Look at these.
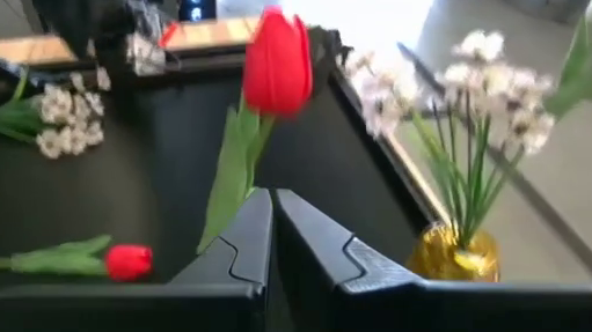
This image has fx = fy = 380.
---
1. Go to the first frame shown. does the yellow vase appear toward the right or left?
Right.
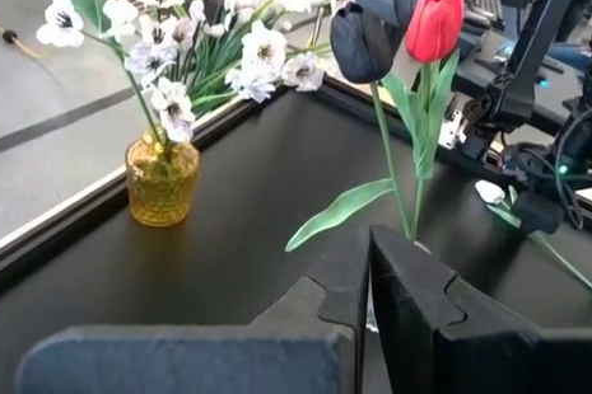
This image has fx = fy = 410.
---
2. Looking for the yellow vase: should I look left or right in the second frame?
Left.
